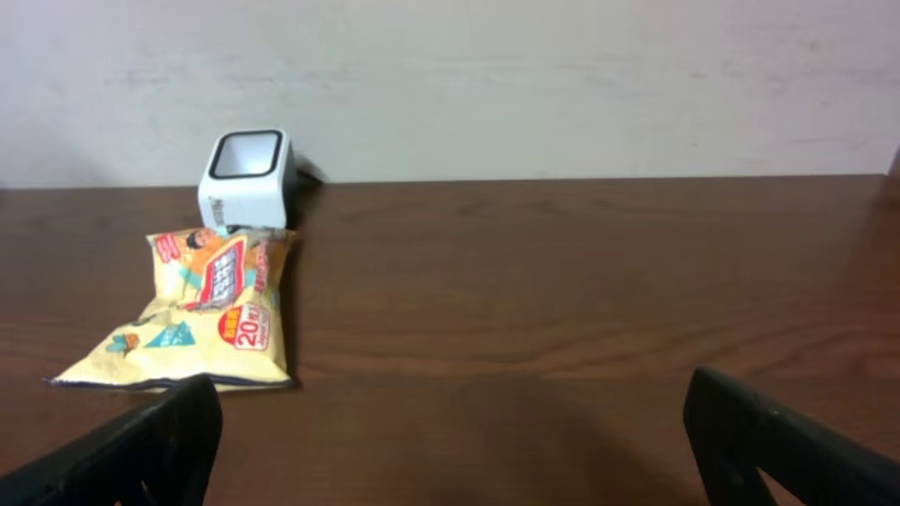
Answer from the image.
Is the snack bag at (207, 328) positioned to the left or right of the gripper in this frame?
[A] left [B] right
A
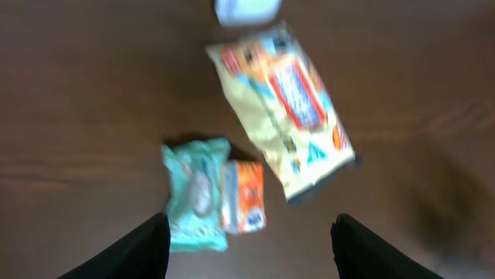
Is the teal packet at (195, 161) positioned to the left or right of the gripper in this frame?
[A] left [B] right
A
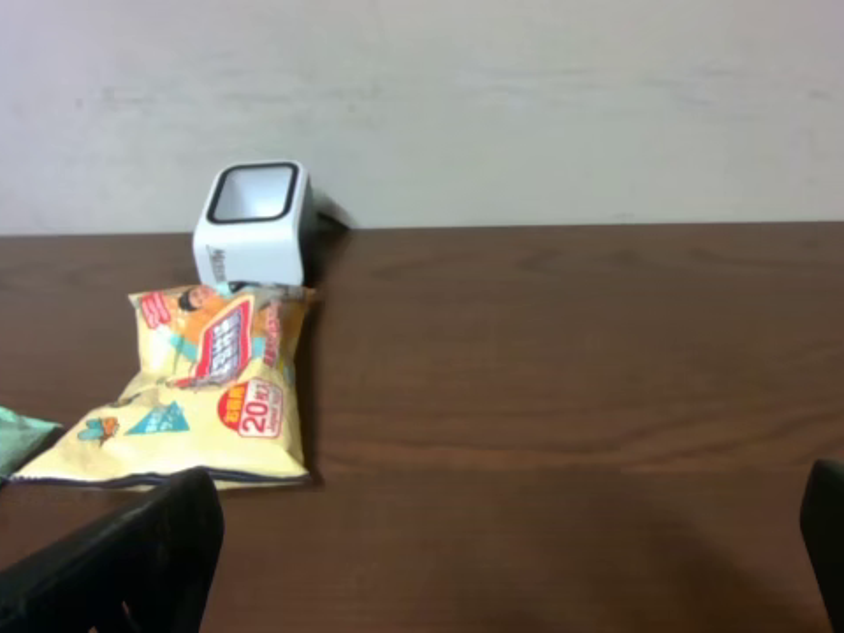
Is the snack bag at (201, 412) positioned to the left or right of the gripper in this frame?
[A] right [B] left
B
